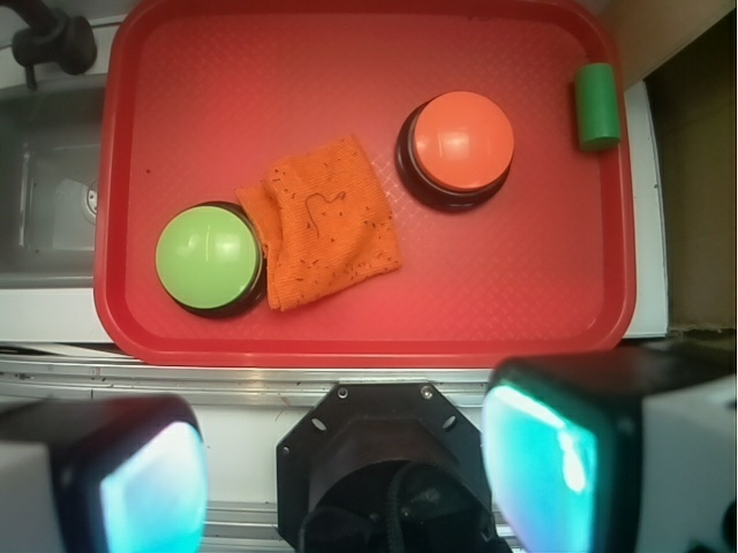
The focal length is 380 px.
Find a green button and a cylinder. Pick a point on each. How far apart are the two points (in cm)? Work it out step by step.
Green button: pixel (209, 257), depth ≈ 25.2 cm
Cylinder: pixel (599, 106), depth ≈ 27.5 cm
Offset in the image plane ≈ 30.7 cm
Depth offset = 27.5 - 25.2 = 2.3 cm
Straight-line distance = √(offset in the image plane² + depth offset²) = √(30.7² + 2.3²) = 30.8 cm
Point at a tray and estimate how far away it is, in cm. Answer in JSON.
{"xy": [519, 300], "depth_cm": 29.2}
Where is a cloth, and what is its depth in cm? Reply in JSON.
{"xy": [329, 225], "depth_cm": 26.1}
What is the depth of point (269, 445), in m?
0.28
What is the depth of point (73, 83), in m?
0.29
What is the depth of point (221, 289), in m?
0.26
